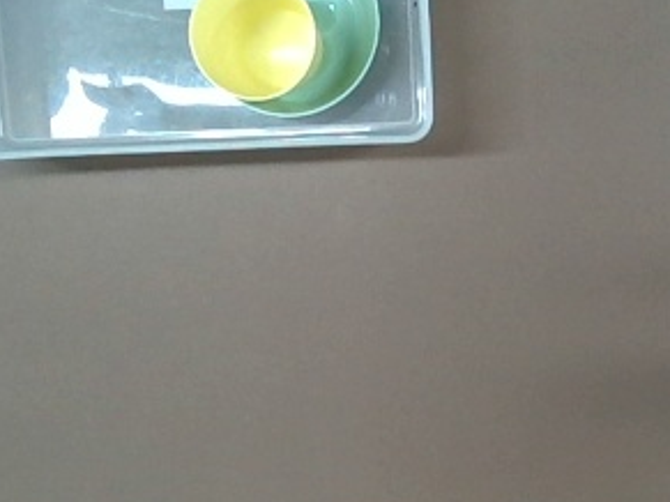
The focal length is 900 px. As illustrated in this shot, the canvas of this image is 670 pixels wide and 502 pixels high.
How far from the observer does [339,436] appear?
0.648 m

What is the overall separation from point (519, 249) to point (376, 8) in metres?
0.189

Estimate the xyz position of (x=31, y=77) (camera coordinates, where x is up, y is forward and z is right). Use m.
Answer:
(0.120, 0.658, -0.208)

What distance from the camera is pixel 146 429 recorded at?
26.33 inches

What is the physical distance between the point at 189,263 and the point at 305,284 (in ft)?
0.272

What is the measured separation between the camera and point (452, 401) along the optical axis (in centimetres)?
63.4

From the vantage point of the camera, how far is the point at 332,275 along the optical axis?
0.639 m

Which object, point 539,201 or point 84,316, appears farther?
point 84,316

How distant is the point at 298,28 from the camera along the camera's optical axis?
564 mm

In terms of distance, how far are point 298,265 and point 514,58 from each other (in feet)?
0.685

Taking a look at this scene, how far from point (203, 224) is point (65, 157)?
108 millimetres

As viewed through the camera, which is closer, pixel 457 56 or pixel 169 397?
pixel 457 56

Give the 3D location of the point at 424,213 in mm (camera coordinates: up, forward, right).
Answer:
(26, 625, 64)

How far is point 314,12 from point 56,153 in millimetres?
190

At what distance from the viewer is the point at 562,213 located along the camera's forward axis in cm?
61.0

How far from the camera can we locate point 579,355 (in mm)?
617

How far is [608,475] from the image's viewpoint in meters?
0.622

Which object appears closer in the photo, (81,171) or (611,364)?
(611,364)

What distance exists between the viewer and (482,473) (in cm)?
63.5

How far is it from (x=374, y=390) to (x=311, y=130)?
189mm

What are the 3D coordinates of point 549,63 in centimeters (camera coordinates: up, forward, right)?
(12.9, 60.3, 14.7)
